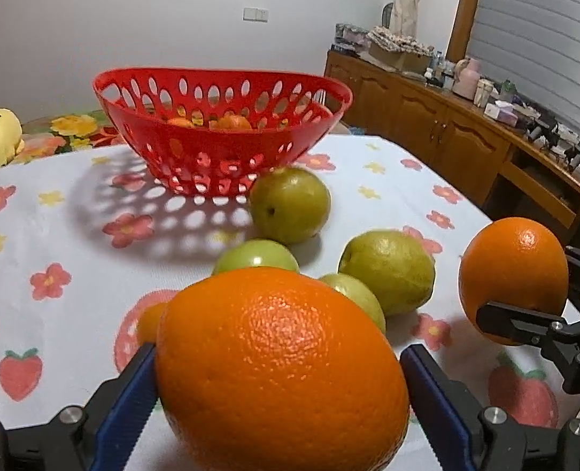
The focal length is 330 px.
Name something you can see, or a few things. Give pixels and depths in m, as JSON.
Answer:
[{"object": "wooden sideboard", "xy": [443, 137], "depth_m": 1.445}, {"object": "red perforated basket", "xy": [224, 137], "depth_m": 0.208}]

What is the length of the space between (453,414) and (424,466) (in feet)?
0.352

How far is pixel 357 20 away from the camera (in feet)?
6.752

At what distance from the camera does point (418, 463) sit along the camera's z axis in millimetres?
137

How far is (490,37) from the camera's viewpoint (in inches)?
56.37

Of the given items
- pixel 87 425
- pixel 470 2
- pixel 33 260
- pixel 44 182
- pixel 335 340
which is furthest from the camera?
pixel 470 2

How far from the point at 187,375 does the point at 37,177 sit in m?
0.337

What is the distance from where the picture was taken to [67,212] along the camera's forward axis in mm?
246

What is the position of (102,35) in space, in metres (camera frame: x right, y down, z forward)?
(-1.099, -1.216, 1.457)

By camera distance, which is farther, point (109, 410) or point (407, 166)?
point (407, 166)

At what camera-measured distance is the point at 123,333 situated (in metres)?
0.171

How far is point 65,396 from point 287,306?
14.2cm

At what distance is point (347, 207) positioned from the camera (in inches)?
12.84

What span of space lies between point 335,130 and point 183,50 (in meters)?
1.210

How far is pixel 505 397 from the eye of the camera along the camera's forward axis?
17.5 cm

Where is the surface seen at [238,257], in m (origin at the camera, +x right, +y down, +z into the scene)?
(-0.028, 0.012, 0.175)

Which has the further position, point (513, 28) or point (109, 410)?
point (513, 28)

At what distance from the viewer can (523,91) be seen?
53.52 inches
